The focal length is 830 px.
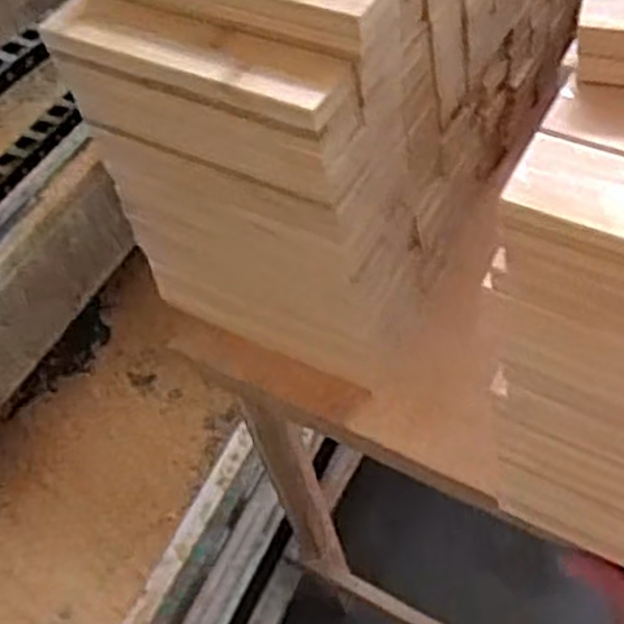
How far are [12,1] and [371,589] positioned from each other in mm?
1347

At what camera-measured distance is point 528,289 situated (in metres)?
0.342

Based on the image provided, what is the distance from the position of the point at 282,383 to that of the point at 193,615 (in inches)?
16.21

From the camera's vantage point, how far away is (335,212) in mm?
453

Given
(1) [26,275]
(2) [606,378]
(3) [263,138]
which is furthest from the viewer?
(1) [26,275]

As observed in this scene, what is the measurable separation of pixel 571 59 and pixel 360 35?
0.355 ft

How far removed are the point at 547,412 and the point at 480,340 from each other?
21.2 centimetres

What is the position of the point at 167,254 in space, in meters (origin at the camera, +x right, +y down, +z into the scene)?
(-0.099, -0.044, 0.608)

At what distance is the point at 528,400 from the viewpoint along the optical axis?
411mm

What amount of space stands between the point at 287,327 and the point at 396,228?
0.114m

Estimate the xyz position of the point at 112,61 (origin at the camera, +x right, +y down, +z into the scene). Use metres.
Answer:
(-0.107, -0.138, 0.456)

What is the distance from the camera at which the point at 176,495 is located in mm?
1314

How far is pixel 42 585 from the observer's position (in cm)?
126.5

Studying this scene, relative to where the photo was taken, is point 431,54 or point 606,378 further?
point 431,54

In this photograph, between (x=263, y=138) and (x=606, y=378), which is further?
(x=263, y=138)

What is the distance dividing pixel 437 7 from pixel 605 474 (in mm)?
281

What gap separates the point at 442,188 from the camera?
57.4 cm

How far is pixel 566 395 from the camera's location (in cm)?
39.2

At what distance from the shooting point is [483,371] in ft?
1.986

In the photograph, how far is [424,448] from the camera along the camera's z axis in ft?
1.869

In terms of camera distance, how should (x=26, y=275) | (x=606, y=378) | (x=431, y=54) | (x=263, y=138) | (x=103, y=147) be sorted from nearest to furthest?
(x=606, y=378) < (x=263, y=138) < (x=431, y=54) < (x=103, y=147) < (x=26, y=275)

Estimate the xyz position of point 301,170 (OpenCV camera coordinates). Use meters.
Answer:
(-0.004, -0.076, 0.437)

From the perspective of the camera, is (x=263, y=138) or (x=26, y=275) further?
(x=26, y=275)
